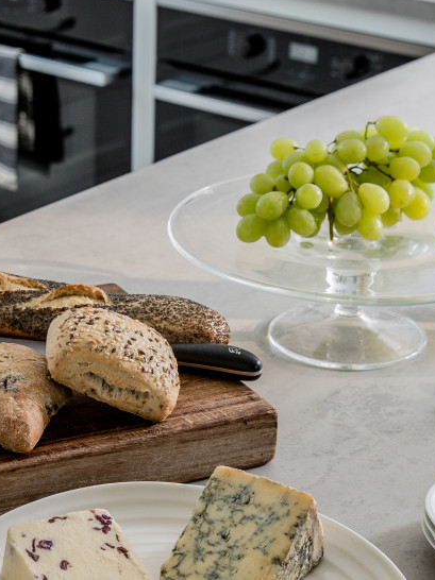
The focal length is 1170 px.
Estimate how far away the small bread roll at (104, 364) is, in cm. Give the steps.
Opposite edges: (47, 331), (180, 384)
True size ≈ 10.5 cm
Size in pixels = √((180 - 47)² + (384 - 331)²) = 143 px
Distance from the camera = focal length · true size / size in pixels = 1170 · 10.5 / 143 = 85.9 cm
